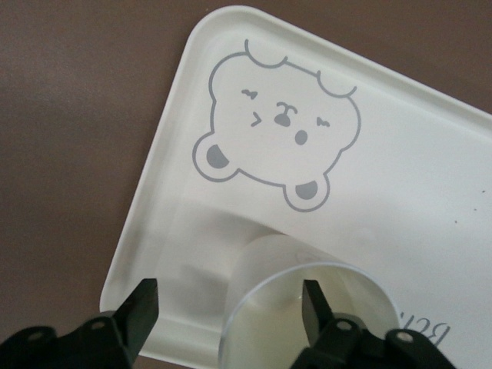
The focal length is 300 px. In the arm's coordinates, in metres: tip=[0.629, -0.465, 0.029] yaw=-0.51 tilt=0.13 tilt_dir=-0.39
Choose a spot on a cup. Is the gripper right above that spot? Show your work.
Cup: at (264, 334)
Where the gripper would land: (229, 299)
Error right in the image ≈ 0.019 m
Error up in the image ≈ -0.024 m
Image right, in the arm's axes = (cos(yaw), sin(yaw)) = (cos(-0.51), sin(-0.51)) = (0.873, -0.488)
Image up, in the arm's axes = (-sin(yaw), cos(yaw)) = (0.488, 0.873)
Move = error right × image right + error up × image up = 0.019 × (0.873, -0.488) + (-0.024) × (0.488, 0.873) = (0.005, -0.030) m
Target = tip + move = (0.629, -0.465) + (0.005, -0.030) = (0.634, -0.495) m
Length of the move = √(0.005² + (-0.030)²) = 0.030 m
Lined up (within 0.02 m)? 0.030 ≥ 0.02, so no
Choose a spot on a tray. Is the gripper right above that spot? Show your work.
Tray: at (287, 134)
Where the gripper would land: (229, 299)
Error right in the image ≈ 0.042 m
Error up in the image ≈ 0.093 m
Image right, in the arm's axes = (cos(yaw), sin(yaw)) = (cos(-0.51), sin(-0.51)) = (0.873, -0.488)
Image up, in the arm's axes = (-sin(yaw), cos(yaw)) = (0.488, 0.873)
Move = error right × image right + error up × image up = 0.042 × (0.873, -0.488) + 0.093 × (0.488, 0.873) = (0.082, 0.061) m
Target = tip + move = (0.629, -0.465) + (0.082, 0.061) = (0.711, -0.404) m
Length of the move = √(0.082² + 0.061²) = 0.102 m
Lined up (within 0.02 m)? 0.102 ≥ 0.02, so no
